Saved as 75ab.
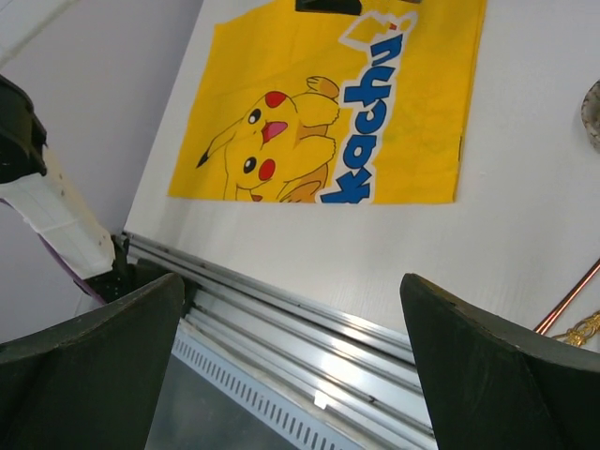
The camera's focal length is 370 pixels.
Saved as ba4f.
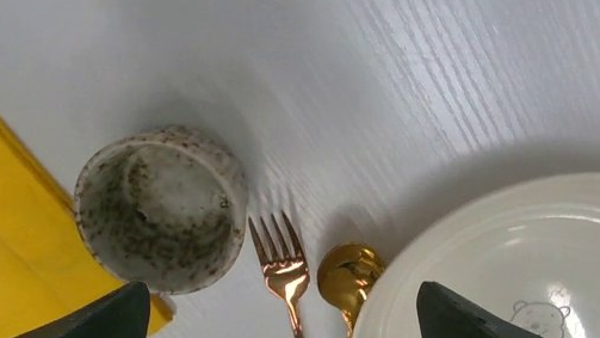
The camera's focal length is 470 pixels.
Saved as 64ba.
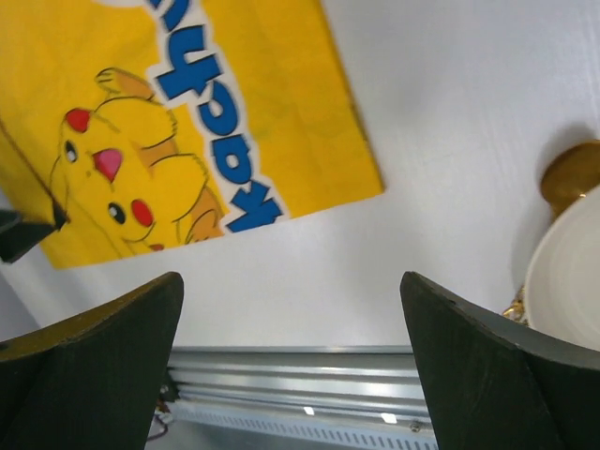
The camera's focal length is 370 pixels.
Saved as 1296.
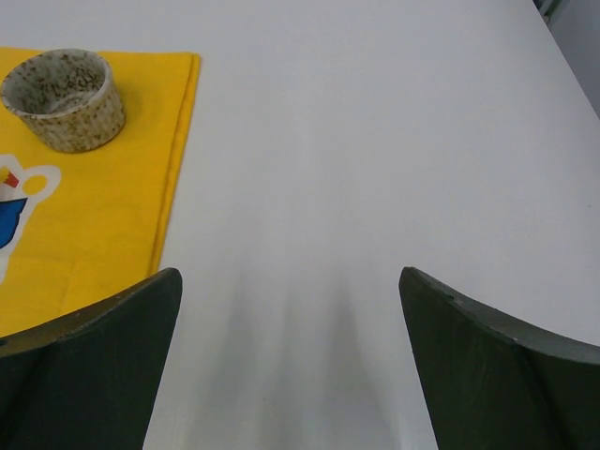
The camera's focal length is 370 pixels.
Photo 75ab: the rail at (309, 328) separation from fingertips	298 mm
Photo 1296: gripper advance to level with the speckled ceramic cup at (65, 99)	183 mm
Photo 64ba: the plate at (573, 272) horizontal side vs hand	right
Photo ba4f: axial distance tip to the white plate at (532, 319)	41 mm
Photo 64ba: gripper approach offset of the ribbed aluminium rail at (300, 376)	64 mm
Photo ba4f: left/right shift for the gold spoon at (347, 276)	right: 30 mm
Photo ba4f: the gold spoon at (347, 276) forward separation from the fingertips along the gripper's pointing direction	45 mm
